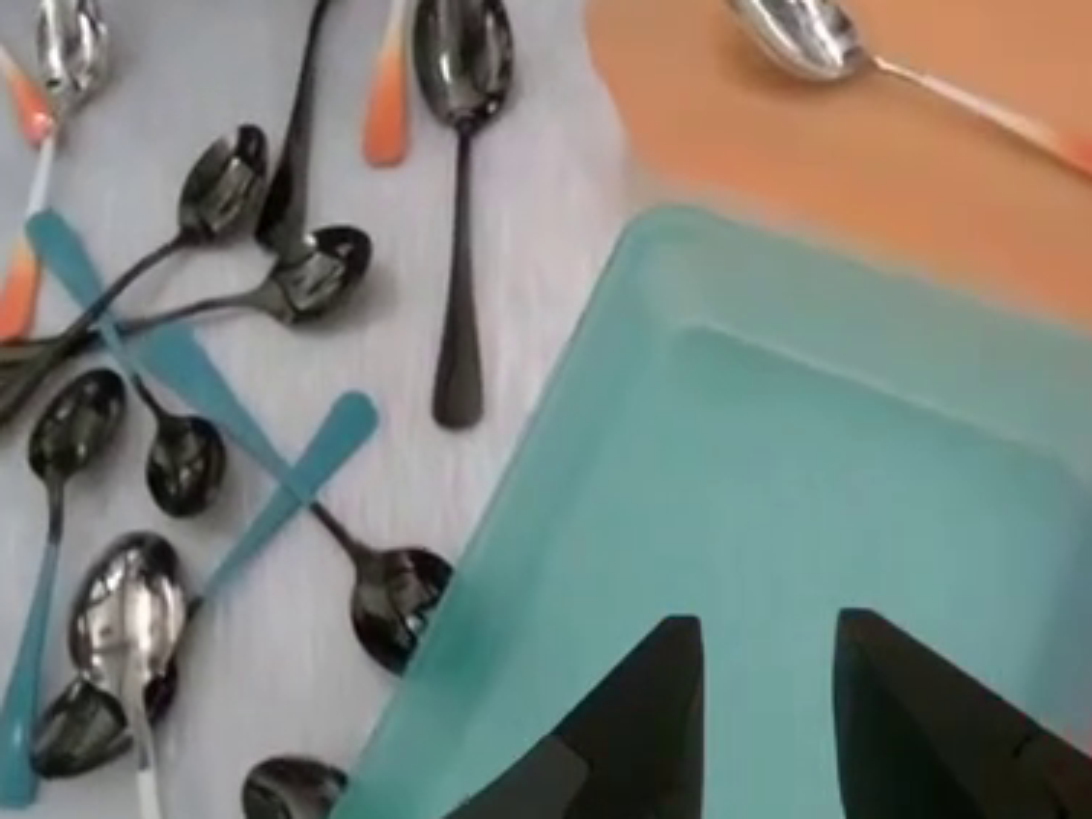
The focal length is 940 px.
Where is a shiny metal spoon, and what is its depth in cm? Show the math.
Position in the image: (291, 785)
Edges: (241, 801), (337, 801)
Size in the image = 337 - 241 = 96 px
Physical size ≈ 3.3 cm
Distance from the camera = focal length × physical size / size in the image = 940 × 3.3 / 96 = 32.3 cm
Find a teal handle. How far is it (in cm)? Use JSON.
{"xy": [7, 768], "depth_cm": 33.4}
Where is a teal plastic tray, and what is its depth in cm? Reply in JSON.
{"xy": [824, 444], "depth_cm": 35.0}
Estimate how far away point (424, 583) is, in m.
0.331
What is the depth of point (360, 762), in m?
0.316
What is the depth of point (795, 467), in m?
0.348
